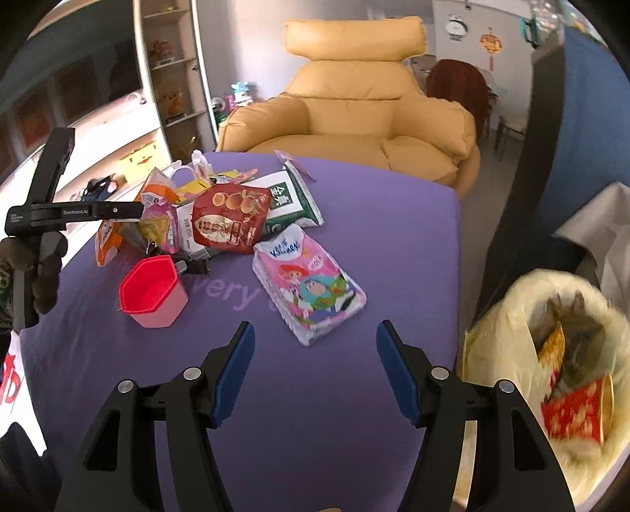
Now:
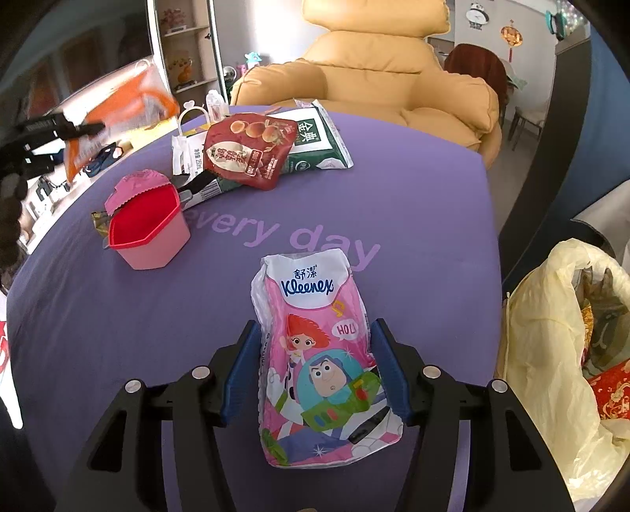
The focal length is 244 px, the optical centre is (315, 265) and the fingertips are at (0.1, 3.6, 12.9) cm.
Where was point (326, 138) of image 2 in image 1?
[297, 200]
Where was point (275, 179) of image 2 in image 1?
[255, 244]
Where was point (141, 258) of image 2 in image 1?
[149, 320]
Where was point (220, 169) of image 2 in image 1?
[207, 240]
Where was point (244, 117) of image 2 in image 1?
[224, 188]
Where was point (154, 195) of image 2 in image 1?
[155, 266]
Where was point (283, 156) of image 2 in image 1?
[260, 224]
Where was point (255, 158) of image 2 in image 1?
[236, 229]
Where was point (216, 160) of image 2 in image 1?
[203, 232]
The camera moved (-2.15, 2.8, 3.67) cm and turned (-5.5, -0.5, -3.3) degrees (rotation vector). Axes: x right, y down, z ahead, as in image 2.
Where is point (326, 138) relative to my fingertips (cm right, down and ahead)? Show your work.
Match in image 1: (297, 200)
Lens distortion: too large to triangulate
Depth ~ 21.2 cm
Right of the camera ~ 1.0 cm
Down from the camera ~ -12.2 cm
Offset = (right, down, depth) - fingertips = (1.0, -12.2, 21.2) - (0.1, 3.6, 12.9) = (0.9, -15.8, 8.3) cm
Would the fingertips close on that exact spot? no
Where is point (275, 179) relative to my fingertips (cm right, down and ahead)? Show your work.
Match in image 1: (255, 244)
Lens distortion: too large to triangulate
Depth ~ 20.5 cm
Right of the camera ~ -3.6 cm
Down from the camera ~ -7.6 cm
Offset = (right, down, depth) - fingertips = (-3.6, -7.6, 20.5) - (0.1, 3.6, 12.9) = (-3.7, -11.2, 7.6) cm
Would the fingertips close on that exact spot? no
